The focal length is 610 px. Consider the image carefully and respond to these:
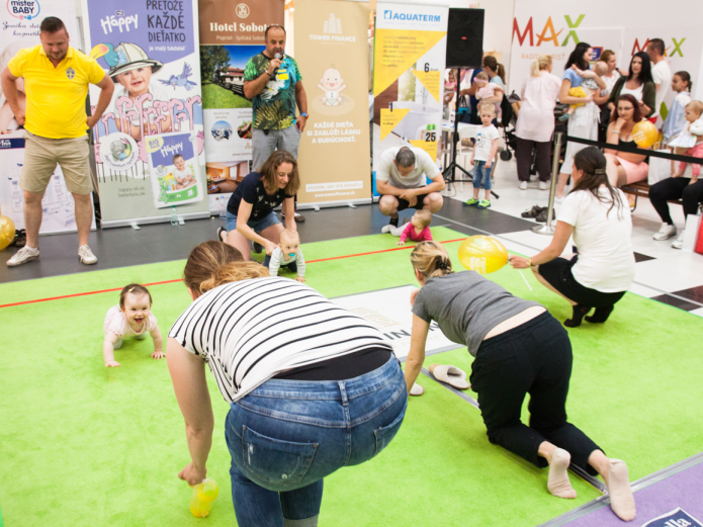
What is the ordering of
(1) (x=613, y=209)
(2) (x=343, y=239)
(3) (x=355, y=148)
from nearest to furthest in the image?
(1) (x=613, y=209) < (2) (x=343, y=239) < (3) (x=355, y=148)

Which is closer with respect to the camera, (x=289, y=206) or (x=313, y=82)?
(x=289, y=206)

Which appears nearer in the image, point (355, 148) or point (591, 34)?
point (355, 148)

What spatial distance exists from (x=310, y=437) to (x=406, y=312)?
2.81 meters

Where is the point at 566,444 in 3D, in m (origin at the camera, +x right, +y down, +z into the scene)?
(0.88, 0.74, 2.51)

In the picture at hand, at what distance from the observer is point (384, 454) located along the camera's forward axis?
269 cm

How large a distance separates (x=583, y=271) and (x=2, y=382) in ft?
11.2

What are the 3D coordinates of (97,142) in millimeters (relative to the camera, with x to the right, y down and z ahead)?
(-2511, -1200, 6005)

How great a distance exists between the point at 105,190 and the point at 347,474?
4713mm

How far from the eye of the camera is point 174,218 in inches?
257

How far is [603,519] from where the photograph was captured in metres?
2.31

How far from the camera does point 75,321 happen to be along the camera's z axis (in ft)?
13.2

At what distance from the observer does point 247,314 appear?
1.54m

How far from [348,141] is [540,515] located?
5474 mm

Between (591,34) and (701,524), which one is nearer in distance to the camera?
(701,524)

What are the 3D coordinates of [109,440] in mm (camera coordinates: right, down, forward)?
(-1101, 806, 2765)

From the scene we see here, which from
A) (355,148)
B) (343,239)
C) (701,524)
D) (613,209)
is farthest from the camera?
(355,148)

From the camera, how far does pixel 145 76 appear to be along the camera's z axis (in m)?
6.04

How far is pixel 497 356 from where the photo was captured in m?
2.38

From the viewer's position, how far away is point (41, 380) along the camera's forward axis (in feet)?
10.7

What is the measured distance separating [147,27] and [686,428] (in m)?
5.64

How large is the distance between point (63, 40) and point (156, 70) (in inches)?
56.4

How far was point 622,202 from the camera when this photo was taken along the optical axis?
3.77m
